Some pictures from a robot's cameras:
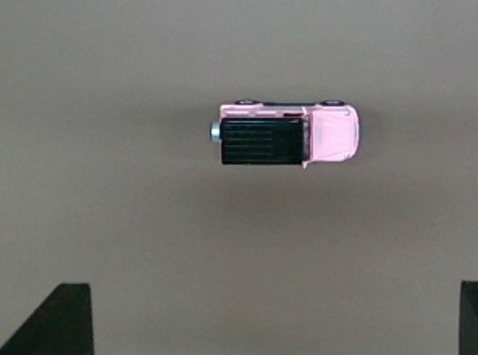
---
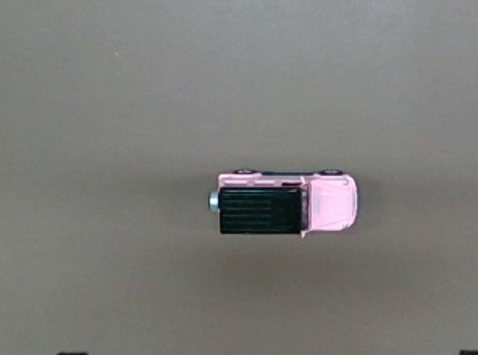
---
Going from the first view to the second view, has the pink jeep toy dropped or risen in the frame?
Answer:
dropped
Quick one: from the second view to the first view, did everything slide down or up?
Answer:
up
